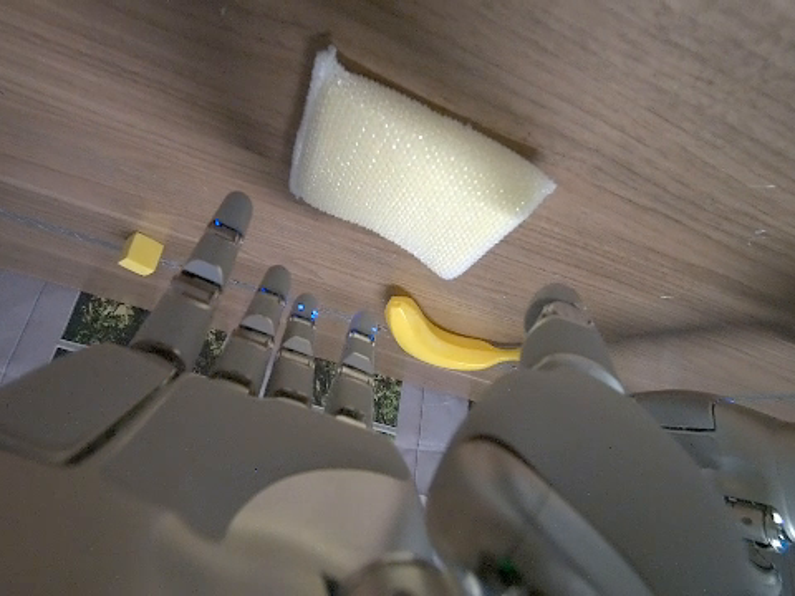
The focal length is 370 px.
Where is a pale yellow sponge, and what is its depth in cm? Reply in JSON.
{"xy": [413, 182], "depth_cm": 15.9}
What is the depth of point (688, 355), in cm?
31.2
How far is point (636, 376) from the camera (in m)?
0.391
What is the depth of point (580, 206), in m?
0.180
